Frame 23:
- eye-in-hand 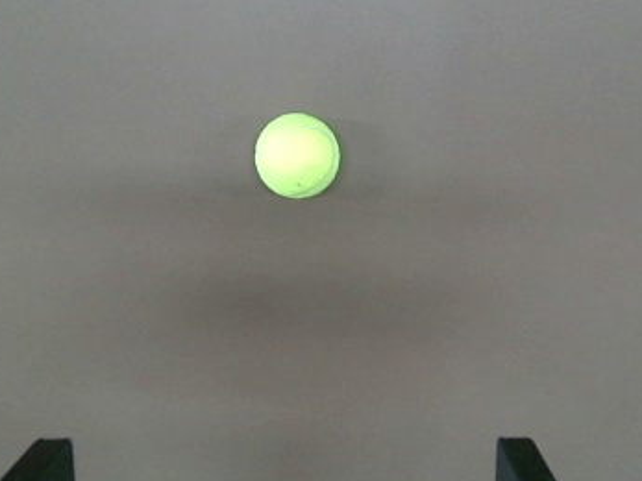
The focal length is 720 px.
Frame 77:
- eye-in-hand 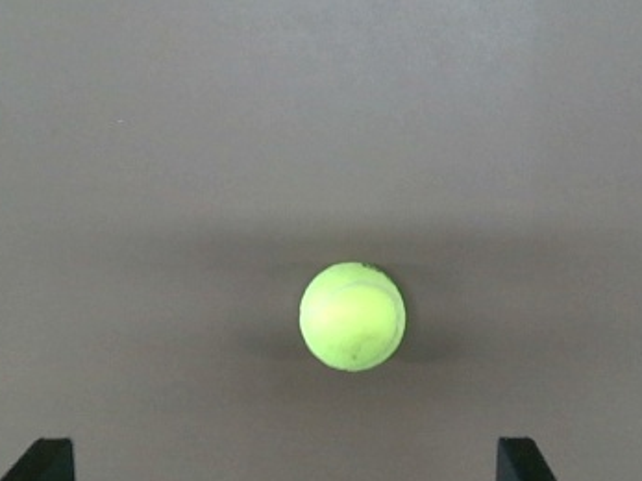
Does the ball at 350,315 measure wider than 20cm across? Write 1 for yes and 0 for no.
0

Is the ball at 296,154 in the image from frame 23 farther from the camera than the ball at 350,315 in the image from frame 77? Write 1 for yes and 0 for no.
1

